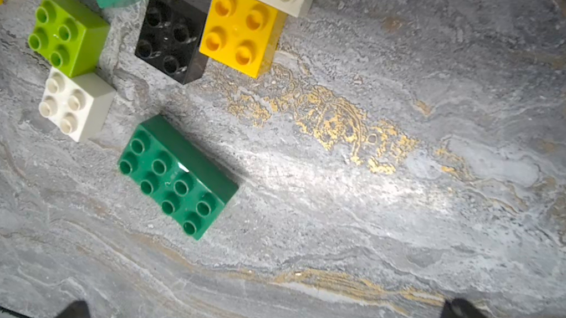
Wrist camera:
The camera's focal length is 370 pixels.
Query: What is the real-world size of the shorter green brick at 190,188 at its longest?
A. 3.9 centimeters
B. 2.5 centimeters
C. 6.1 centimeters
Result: C
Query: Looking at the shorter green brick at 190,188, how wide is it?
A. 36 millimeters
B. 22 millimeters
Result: A
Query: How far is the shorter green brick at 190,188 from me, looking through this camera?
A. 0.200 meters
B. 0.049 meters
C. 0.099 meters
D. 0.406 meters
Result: A
